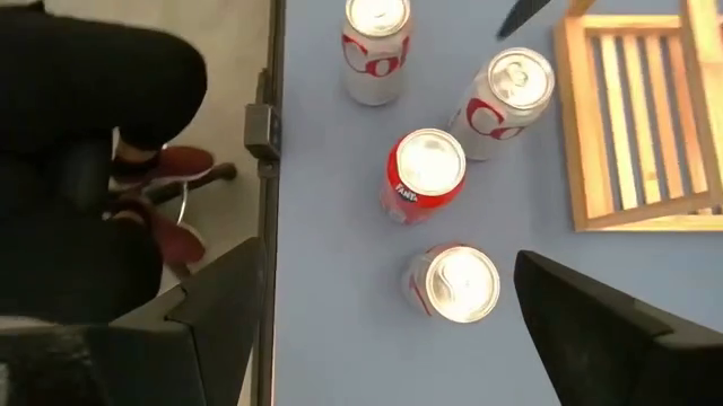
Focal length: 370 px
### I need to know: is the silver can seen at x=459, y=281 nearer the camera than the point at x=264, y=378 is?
Yes.

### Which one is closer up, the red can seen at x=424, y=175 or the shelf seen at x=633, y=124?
Of the red can seen at x=424, y=175 and the shelf seen at x=633, y=124, the one in front from the camera's view is the red can.

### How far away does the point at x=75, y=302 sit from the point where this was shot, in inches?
The point at x=75, y=302 appears at a camera distance of 19 inches.

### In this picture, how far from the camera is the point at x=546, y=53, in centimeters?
The point at x=546, y=53 has a depth from the camera of 43 centimeters.

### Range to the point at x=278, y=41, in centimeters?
The point at x=278, y=41 has a depth from the camera of 43 centimeters.

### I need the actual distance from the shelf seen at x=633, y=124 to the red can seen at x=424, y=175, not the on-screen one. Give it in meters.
The red can seen at x=424, y=175 lies at a distance from the shelf seen at x=633, y=124 of about 0.30 meters.

